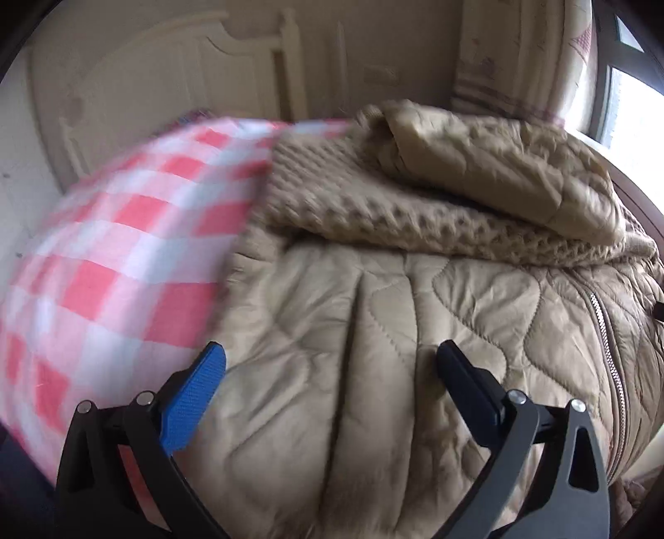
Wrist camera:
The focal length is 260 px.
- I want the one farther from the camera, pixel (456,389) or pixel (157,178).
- pixel (157,178)
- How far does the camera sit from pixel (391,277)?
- 15.8 centimetres
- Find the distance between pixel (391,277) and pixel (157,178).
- 30.9 centimetres
